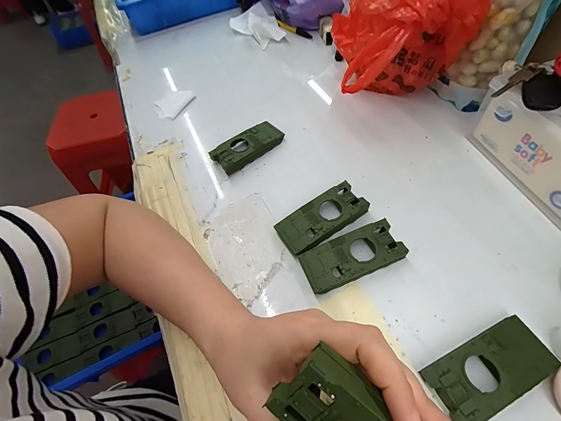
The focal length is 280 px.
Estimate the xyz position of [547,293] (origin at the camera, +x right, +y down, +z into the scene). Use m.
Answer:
(0.254, 0.079, 0.271)

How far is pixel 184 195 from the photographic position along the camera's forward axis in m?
0.383

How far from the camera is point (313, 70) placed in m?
0.617

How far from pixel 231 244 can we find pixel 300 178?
12.5 cm

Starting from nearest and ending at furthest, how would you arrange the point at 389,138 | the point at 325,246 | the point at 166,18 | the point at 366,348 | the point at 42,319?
the point at 366,348 → the point at 42,319 → the point at 325,246 → the point at 389,138 → the point at 166,18

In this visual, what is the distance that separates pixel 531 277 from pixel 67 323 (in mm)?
766

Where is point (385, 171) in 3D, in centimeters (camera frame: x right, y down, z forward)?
(13.9, -5.1, 37.7)

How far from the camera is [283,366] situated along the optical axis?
0.160 meters

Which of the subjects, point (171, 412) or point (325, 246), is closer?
point (325, 246)

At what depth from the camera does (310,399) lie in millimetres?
135

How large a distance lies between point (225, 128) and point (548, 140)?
1.611 feet

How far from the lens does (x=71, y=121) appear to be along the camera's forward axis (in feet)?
2.823

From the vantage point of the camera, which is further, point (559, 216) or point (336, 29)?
point (336, 29)

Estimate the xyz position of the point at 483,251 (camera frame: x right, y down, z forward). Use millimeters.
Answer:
(217, 44, 304)

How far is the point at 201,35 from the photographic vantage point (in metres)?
0.684

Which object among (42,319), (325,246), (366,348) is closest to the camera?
(366,348)

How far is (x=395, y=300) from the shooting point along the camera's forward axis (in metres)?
0.284

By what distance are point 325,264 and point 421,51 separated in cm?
31.6

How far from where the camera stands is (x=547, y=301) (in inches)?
10.48

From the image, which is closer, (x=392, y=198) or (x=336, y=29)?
(x=392, y=198)

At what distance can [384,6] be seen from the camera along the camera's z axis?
0.346 m

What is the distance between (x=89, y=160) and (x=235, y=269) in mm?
869

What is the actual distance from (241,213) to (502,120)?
0.326 metres
